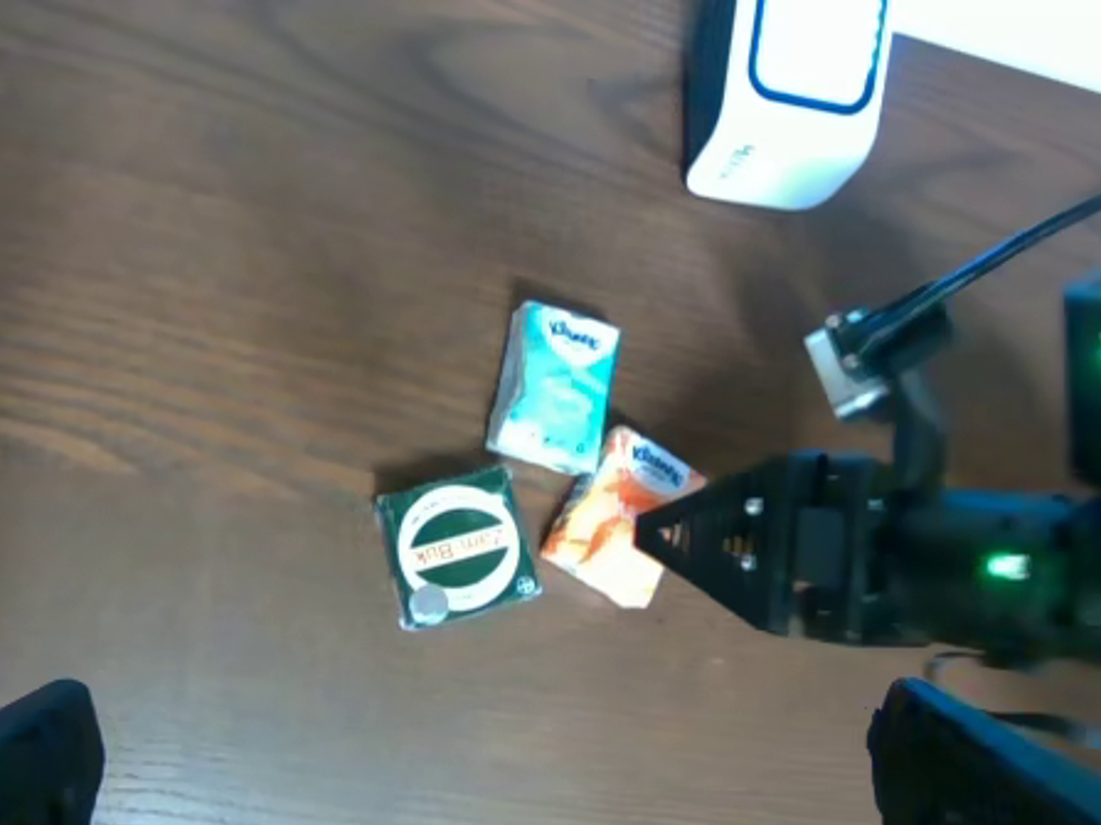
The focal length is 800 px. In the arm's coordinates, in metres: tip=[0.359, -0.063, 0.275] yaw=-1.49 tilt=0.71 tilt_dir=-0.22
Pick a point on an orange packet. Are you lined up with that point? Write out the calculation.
Orange packet: pixel (646, 478)
Going straight down, the gripper lands at: (324, 649)
Offset right in the picture ~ 0.145 m
Offset up in the picture ~ 0.081 m
Picture right, in the arm's axes = (cos(yaw), sin(yaw)) = (cos(-1.49), sin(-1.49)) = (0.081, -0.997)
Picture up, in the arm's axes = (-sin(yaw), cos(yaw)) = (0.997, 0.081)
Move = offset right * picture right + offset up * picture up = 0.145 * (0.081, -0.997) + 0.081 * (0.997, 0.081) = (0.093, -0.138) m
New position = tip + move = (0.359, -0.063) + (0.093, -0.138) = (0.452, -0.201) m
Length of the move = sqrt(0.093**2 + (-0.138)**2) = 0.166 m
Lined up (within 0.02 m)? 0.166 >= 0.02, so no
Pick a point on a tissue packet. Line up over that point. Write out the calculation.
Tissue packet: pixel (557, 370)
Going straight down, the gripper lands at: (324, 649)
Offset right in the picture ~ 0.100 m
Offset up in the picture ~ 0.129 m
Picture right, in the arm's axes = (cos(yaw), sin(yaw)) = (cos(-1.49), sin(-1.49)) = (0.081, -0.997)
Picture up, in the arm's axes = (-sin(yaw), cos(yaw)) = (0.997, 0.081)
Move = offset right * picture right + offset up * picture up = 0.100 * (0.081, -0.997) + 0.129 * (0.997, 0.081) = (0.137, -0.089) m
New position = tip + move = (0.359, -0.063) + (0.137, -0.089) = (0.496, -0.152) m
Length of the move = sqrt(0.137**2 + (-0.089)**2) = 0.163 m
Lined up to begin with (within 0.02 m)? 0.163 >= 0.02, so no
